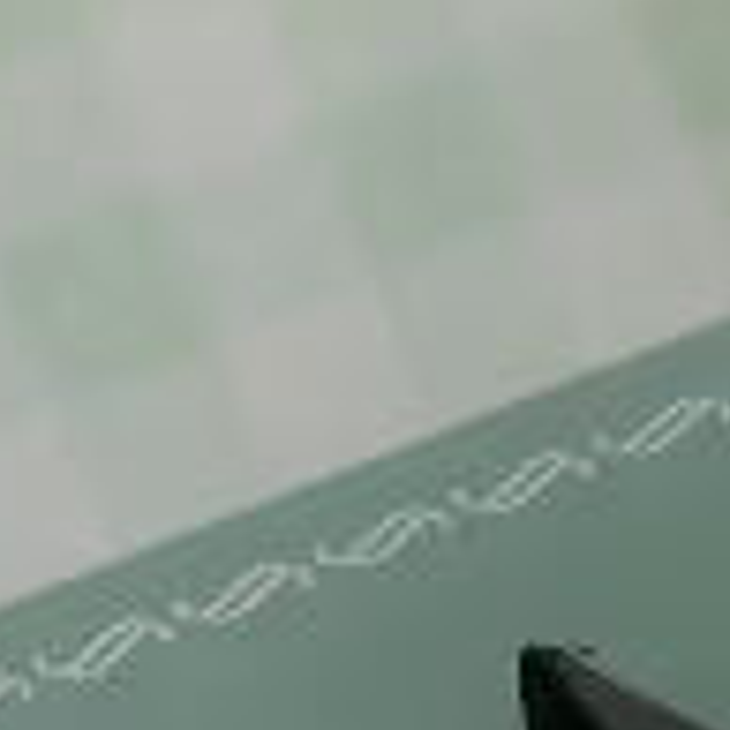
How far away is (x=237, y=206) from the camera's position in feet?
1.355

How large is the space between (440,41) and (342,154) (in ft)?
0.111

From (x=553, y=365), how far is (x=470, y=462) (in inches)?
1.17

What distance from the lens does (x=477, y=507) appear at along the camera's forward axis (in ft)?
1.394

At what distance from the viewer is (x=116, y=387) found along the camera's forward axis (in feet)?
1.351

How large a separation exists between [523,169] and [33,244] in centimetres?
11.3

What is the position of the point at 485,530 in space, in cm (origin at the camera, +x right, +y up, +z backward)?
(2.8, -3.9, -42.5)

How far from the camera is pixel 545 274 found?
0.424 m

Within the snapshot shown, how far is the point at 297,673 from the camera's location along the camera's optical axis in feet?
1.381

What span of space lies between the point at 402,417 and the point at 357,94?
75 millimetres

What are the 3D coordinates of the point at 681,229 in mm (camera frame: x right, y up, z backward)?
(73, 31, -427)

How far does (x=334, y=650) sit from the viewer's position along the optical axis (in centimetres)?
42.2

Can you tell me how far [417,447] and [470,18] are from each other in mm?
99

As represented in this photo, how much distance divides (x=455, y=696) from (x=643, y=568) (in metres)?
0.053

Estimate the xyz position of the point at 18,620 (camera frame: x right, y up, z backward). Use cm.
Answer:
(-8.0, -5.9, -41.3)

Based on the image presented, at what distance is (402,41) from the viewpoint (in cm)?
41.6

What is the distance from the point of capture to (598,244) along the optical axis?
425mm

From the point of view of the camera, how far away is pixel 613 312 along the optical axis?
42.6 centimetres
